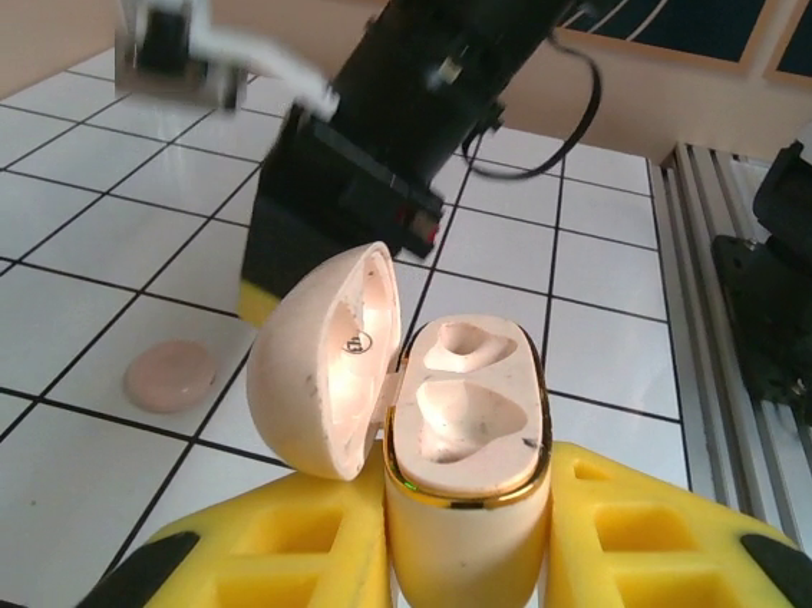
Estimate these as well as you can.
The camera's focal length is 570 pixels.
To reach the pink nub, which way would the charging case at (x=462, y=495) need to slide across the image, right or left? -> left
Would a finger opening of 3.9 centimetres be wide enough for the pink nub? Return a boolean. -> false
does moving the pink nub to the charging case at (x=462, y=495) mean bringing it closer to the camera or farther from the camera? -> closer
